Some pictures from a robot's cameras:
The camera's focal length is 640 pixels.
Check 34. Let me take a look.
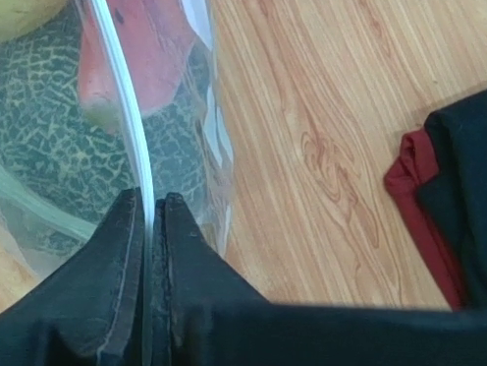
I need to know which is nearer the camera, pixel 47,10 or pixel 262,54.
The closer one is pixel 47,10.
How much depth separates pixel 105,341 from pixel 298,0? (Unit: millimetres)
It's 355 mm deeper.
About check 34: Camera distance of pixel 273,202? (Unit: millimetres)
Estimated at 389 mm.
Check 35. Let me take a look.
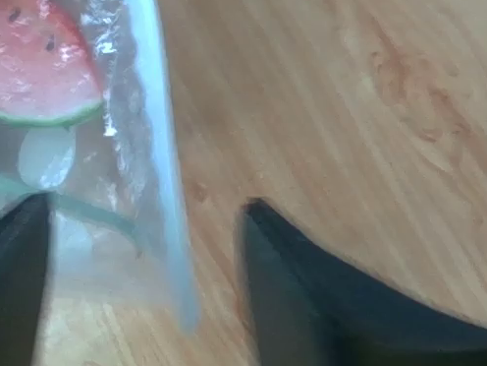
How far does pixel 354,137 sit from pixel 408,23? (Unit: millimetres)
I'd say 55 mm.
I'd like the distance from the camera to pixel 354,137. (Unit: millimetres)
Close to 292 mm.
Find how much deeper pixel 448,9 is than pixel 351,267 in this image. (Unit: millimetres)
Roughly 187 mm farther from the camera.
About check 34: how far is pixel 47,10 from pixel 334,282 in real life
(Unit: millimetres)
My estimate is 254 mm.
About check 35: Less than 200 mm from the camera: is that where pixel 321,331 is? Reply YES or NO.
YES
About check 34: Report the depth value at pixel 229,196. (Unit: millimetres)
I'd estimate 377 mm.
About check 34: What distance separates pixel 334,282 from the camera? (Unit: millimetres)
Estimated at 396 mm.
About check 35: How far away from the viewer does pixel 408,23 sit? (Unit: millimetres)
289 mm.
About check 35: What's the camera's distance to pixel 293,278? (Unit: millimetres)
Around 96 mm.
